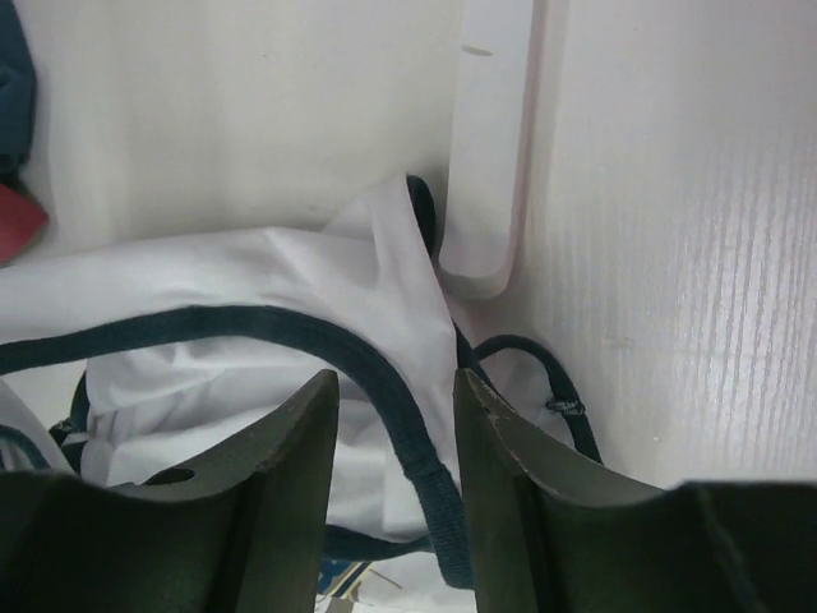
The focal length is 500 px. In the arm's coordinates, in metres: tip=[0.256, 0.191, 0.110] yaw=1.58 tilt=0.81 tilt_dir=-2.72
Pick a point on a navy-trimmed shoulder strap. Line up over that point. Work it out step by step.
Navy-trimmed shoulder strap: pixel (296, 331)
Going straight down, the gripper lands at: (437, 351)
Gap right in the picture ≈ -0.067 m
Gap up in the picture ≈ 0.001 m
Picture right, in the arm's axes = (cos(yaw), sin(yaw)) = (cos(1.58), sin(1.58)) = (-0.009, 1.000)
Picture up, in the arm's axes = (-sin(yaw), cos(yaw)) = (-1.000, -0.009)
Move = gap right · picture right + gap up · picture up = -0.067 · (-0.009, 1.000) + 0.001 · (-1.000, -0.009) = (0.000, -0.067) m
Target = tip + move = (0.256, 0.191) + (0.000, -0.067) = (0.256, 0.124) m
Length of the move = √(0.000² + (-0.067)²) = 0.067 m
Lined up to begin with (within 0.02 m)? 0.067 ≥ 0.02, so no
